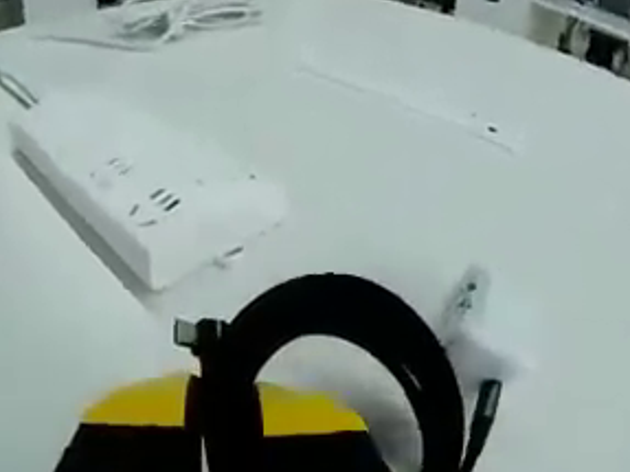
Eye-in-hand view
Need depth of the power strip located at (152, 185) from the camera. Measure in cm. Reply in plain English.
The range from the camera to the power strip located at (152, 185) is 22.6 cm.

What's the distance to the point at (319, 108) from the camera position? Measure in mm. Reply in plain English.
Looking through the camera, the point at (319, 108) is about 408 mm away.

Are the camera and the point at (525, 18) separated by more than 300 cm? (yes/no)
no

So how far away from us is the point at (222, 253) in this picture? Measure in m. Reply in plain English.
From where the picture was taken, the point at (222, 253) is about 0.236 m away.

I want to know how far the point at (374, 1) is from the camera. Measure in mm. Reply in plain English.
The point at (374, 1) lies at roughly 945 mm from the camera.

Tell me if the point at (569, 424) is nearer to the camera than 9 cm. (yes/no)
no

